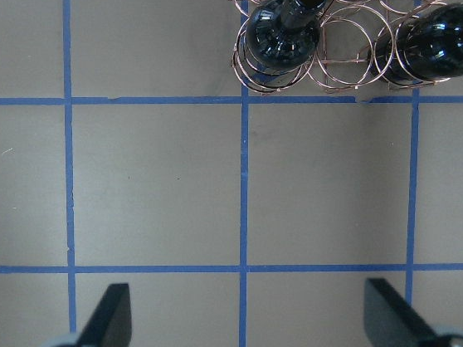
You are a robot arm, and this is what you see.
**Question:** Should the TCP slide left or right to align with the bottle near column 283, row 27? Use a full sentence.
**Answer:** Measured against the claw, the bottle near column 283, row 27 lies right.

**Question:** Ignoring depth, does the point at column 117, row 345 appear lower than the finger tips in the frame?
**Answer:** Yes.

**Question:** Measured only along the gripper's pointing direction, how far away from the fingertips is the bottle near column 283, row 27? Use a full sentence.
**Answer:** Along the gripper's pointing direction, the bottle near column 283, row 27 lies ahead of the fingertips by 19.0 centimeters.

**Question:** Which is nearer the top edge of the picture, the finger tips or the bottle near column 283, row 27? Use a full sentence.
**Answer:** The bottle near column 283, row 27 is nearer the top of the picture than the finger tips.

